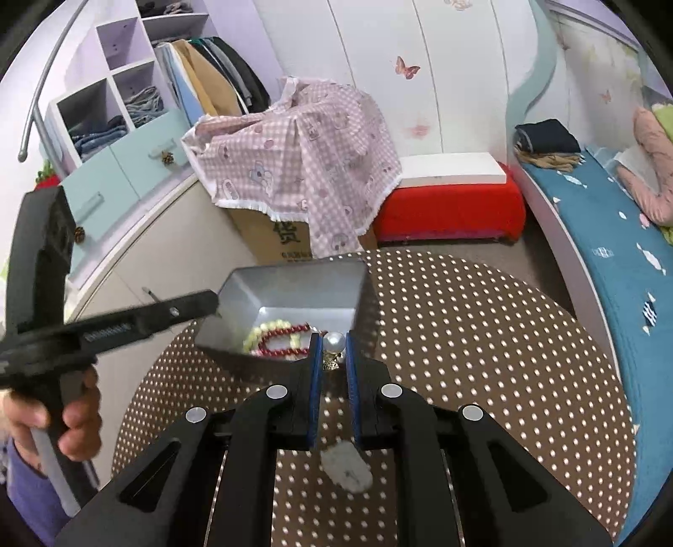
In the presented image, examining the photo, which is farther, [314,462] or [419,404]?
[314,462]

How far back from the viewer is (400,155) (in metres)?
1.30

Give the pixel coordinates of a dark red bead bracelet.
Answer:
(285, 330)

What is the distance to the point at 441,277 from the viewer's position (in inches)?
10.12

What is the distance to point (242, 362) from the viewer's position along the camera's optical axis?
194mm

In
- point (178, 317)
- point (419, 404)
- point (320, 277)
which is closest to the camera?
point (419, 404)

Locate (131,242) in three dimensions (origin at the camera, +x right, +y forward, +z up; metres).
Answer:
(-0.594, 0.597, 0.113)

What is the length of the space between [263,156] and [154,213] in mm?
395

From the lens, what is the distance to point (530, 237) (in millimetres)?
1106

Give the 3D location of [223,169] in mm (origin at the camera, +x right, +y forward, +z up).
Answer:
(-370, 779, 383)

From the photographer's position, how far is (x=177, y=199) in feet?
2.47

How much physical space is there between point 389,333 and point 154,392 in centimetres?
30.2

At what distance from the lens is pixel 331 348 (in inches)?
4.64

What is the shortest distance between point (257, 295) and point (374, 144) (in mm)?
959

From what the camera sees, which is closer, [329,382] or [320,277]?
[329,382]

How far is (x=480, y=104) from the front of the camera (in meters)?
0.94

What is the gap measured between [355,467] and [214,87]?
126.7 cm

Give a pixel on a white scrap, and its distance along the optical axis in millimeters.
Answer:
[347, 467], 154 millimeters

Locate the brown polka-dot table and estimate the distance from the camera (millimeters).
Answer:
[484, 358], 183 millimeters

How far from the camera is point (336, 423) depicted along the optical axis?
18.7 cm

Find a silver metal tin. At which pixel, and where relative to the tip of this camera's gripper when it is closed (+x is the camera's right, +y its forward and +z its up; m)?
(290, 290), offset (-0.043, 0.133, 0.027)
